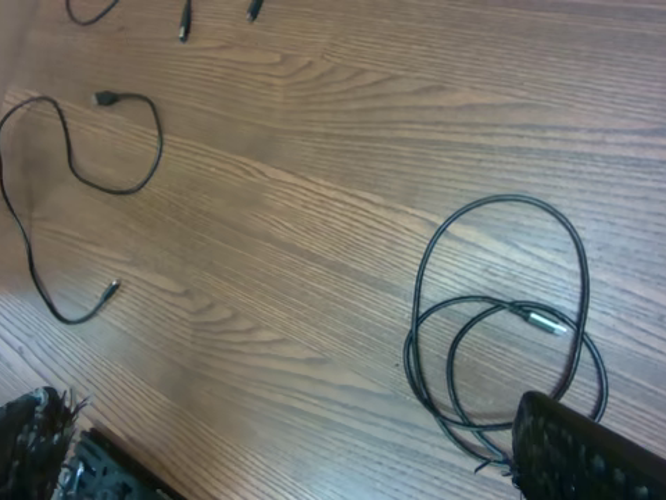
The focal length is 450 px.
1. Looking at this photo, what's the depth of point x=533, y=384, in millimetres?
Approximately 377 millimetres.
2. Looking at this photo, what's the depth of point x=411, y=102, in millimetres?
Approximately 439 millimetres.
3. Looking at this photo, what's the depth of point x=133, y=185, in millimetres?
Approximately 547 millimetres.
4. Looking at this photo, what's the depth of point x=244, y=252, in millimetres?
Approximately 482 millimetres.
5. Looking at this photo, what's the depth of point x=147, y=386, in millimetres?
Approximately 505 millimetres.
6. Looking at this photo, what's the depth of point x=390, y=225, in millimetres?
Approximately 432 millimetres.
